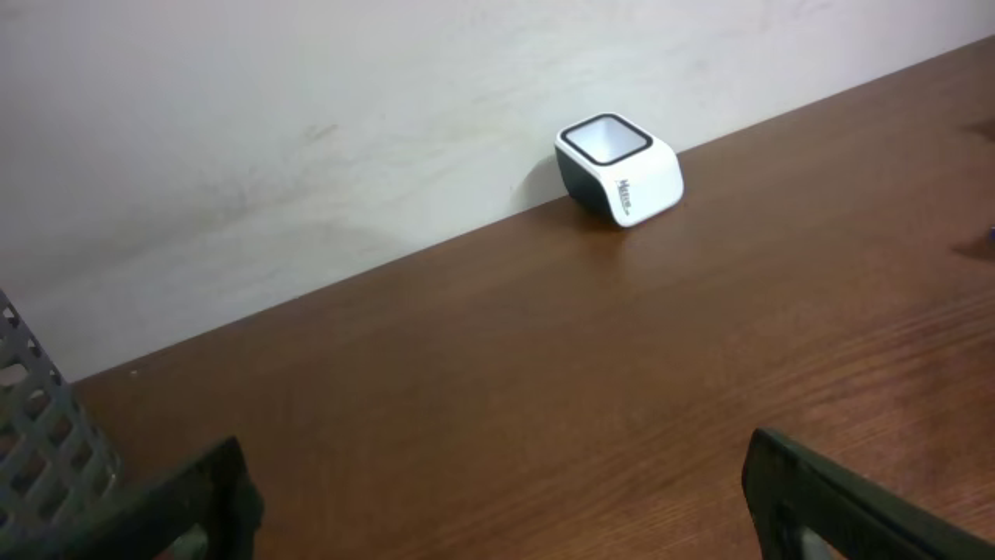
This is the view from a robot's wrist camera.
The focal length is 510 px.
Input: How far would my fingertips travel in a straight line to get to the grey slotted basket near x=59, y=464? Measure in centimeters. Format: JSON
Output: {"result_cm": 34.6}
